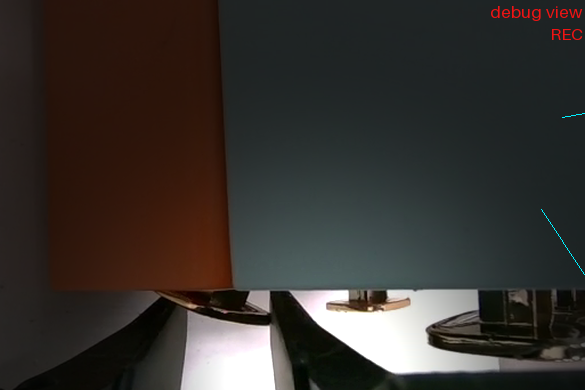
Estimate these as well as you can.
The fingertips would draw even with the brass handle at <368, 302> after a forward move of 1.3 cm.
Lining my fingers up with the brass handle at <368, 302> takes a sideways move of 5.6 cm to the right.
